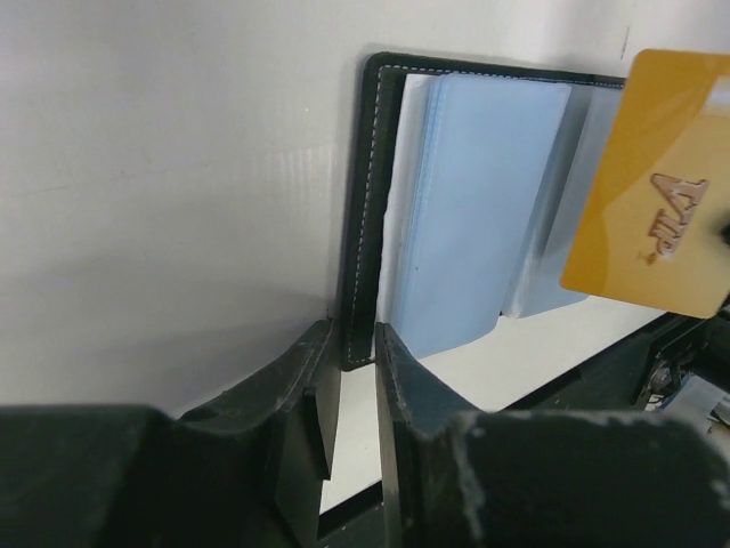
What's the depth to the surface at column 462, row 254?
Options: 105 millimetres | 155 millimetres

155 millimetres

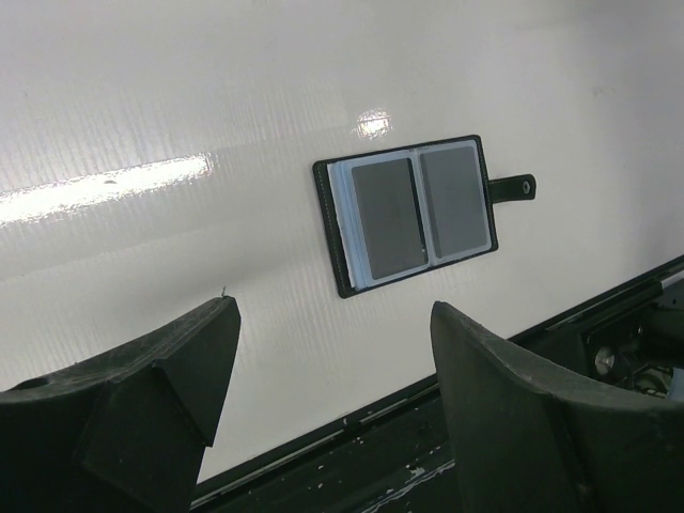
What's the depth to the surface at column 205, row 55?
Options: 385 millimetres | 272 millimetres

272 millimetres

